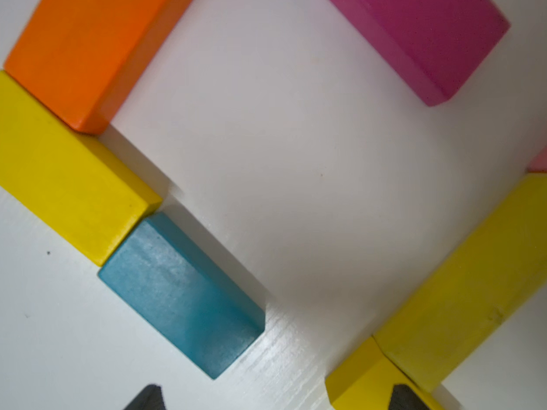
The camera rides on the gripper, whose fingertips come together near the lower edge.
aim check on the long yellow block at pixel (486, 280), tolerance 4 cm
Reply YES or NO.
NO.
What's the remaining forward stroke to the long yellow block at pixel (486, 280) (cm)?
About 3.2 cm, forward only.
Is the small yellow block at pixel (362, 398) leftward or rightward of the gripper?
Easy: right.
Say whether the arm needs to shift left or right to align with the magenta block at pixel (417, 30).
Right.
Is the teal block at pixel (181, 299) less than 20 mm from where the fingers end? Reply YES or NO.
NO.
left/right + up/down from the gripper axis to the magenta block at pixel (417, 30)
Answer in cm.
It's 4.7 cm right and 10.2 cm up.
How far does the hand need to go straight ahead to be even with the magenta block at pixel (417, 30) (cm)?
Something like 5.1 cm.
